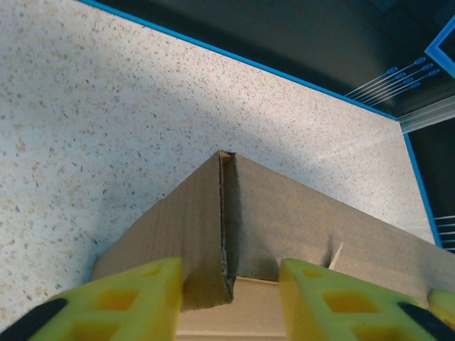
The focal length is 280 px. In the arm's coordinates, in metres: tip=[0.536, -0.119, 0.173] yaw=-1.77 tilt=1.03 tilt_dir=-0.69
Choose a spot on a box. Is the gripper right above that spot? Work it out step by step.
Box: at (237, 217)
Spot straight below the gripper: (231, 271)
Error right in the picture ~ -0.002 m
Error up in the picture ~ 0.018 m
Picture right, in the arm's axes = (cos(yaw), sin(yaw)) = (cos(-1.77), sin(-1.77)) = (-0.198, -0.980)
Picture up, in the arm's axes = (-sin(yaw), cos(yaw)) = (0.980, -0.198)
Move = error right * picture right + error up * picture up = -0.002 * (-0.198, -0.980) + 0.018 * (0.980, -0.198) = (0.018, -0.002) m
New position = tip + move = (0.536, -0.119) + (0.018, -0.002) = (0.554, -0.121) m
Length of the move = sqrt(0.018**2 + (-0.002)**2) = 0.018 m
Lined up (within 0.02 m)? 0.018 < 0.02, so yes
